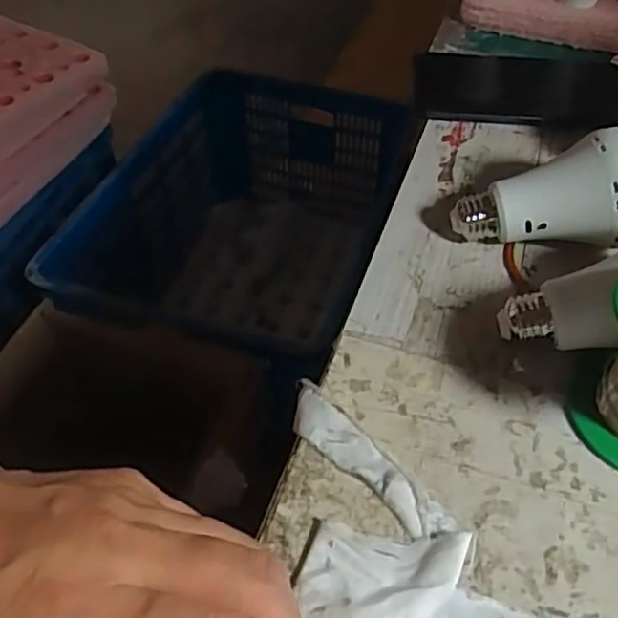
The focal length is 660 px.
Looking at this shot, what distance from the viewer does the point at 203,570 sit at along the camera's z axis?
194 millimetres

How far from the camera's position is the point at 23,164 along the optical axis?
3.160ft

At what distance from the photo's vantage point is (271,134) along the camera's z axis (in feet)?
4.454

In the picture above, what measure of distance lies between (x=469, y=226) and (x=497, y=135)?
12.0 cm

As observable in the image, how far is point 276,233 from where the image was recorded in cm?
138.6

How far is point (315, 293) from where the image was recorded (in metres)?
1.265

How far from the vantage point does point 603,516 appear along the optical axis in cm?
27.0

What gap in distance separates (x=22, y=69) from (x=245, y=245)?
0.540m

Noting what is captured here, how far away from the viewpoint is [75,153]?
1.079m

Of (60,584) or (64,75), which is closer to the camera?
(60,584)

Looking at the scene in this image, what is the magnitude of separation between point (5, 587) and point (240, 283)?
1146 millimetres

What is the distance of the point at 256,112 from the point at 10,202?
532 millimetres

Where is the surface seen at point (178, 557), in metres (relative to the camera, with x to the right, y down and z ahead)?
(-0.037, 0.070, 0.197)

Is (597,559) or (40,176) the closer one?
(597,559)

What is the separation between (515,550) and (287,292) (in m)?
1.036

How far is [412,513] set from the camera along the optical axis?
26.8cm

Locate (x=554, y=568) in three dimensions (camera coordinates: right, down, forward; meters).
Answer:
(0.094, 0.099, 0.256)

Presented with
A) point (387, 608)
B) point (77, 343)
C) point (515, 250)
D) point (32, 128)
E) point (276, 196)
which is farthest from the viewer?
point (276, 196)

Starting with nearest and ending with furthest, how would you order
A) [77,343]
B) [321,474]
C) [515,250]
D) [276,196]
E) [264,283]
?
[321,474] → [515,250] → [77,343] → [264,283] → [276,196]

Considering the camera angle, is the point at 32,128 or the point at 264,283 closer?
the point at 32,128

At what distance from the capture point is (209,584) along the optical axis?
0.192 meters

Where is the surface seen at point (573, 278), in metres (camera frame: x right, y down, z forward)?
(0.128, -0.015, 0.310)

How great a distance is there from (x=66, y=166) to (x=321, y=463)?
36.20 inches
